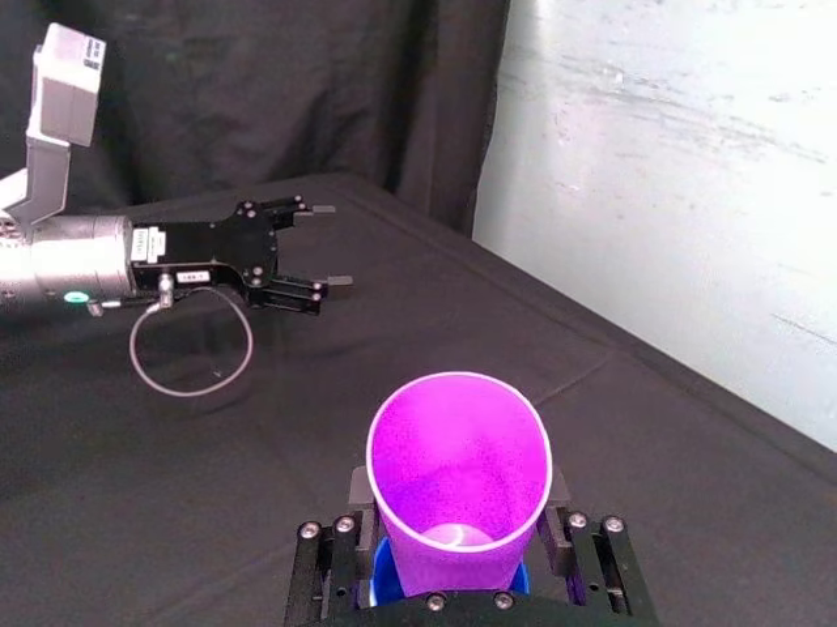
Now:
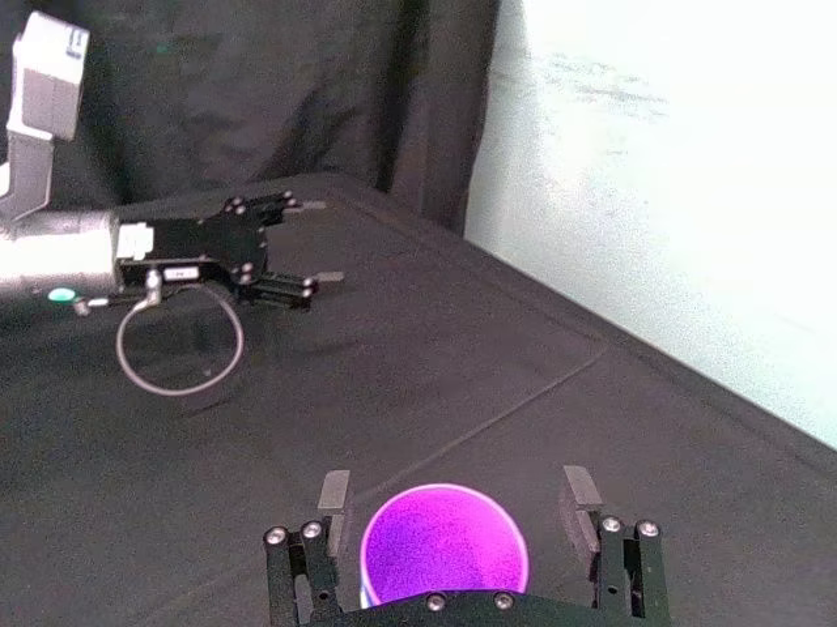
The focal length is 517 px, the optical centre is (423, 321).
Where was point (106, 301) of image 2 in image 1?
[119, 303]
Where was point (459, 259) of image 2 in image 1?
[467, 261]
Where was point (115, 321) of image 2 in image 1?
[128, 323]
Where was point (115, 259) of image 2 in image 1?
[129, 262]
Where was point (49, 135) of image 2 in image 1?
[66, 142]
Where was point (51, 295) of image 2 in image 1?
[66, 297]
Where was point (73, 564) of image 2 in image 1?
[88, 563]
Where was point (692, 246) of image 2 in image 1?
[701, 249]
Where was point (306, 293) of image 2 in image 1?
[316, 297]
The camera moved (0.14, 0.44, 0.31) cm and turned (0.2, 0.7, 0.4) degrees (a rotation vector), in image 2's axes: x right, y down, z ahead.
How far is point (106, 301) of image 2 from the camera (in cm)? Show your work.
Match in image 1: (119, 303)
Lens distortion: small
Corrected for the turn = (119, 303) rotated by (-0.2, -0.7, -0.4) degrees = (110, 307)
Shift in y = 307 − 301 = 6 px, too small to triangulate
Estimated depth ≈ 38.0 cm
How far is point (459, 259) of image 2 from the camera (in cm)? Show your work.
Match in image 1: (467, 261)
Lens distortion: small
Corrected for the turn = (467, 261) rotated by (-0.2, -0.7, -0.4) degrees = (460, 263)
Shift in y = 263 − 259 = 4 px, too small to triangulate
Estimated depth ≈ 62.5 cm
